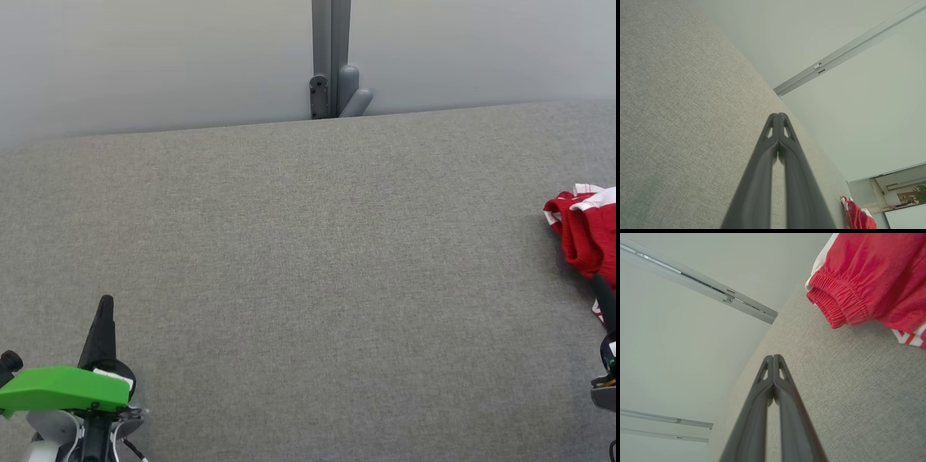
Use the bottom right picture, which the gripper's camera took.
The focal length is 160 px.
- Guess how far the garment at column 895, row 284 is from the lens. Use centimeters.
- approx. 12.4 centimeters
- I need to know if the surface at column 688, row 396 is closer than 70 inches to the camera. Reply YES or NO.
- YES
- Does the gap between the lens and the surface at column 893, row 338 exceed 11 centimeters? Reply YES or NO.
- YES
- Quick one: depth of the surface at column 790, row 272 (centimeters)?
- approx. 67.2 centimeters
